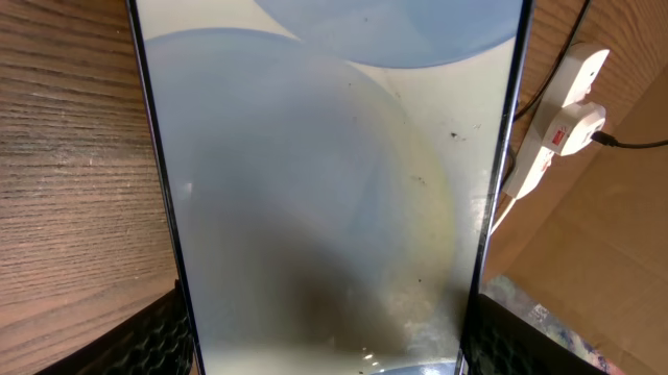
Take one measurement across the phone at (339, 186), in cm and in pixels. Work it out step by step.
Physical size ≈ 7.4 cm
Endpoints: (162, 186), (498, 186)
Size in pixels = 498 − 162 = 336 px
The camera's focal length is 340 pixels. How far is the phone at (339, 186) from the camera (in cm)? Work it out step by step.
Distance = focal length × physical size ÷ size in pixels = 340 × 7.4 ÷ 336 = 7.5 cm
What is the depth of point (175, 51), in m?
0.064
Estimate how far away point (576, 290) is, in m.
0.779
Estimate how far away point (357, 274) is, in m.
0.082
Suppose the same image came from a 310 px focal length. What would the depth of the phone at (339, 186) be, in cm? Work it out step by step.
Distance = focal length × physical size ÷ size in pixels = 310 × 7.4 ÷ 336 = 6.8 cm
